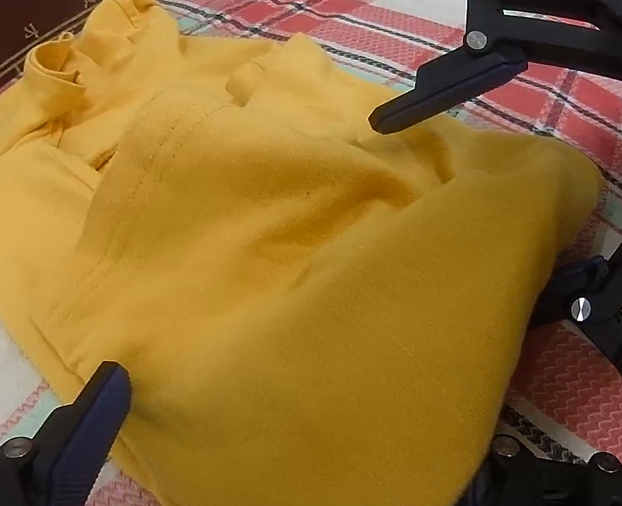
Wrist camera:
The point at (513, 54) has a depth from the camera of 10.3 cm.
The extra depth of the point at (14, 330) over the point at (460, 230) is 4.0 cm.
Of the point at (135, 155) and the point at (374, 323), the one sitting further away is the point at (135, 155).
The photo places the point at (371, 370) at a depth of 7.5 cm.
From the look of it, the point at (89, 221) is 11.9 cm from the camera.
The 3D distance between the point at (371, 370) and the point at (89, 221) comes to 10.2 cm.
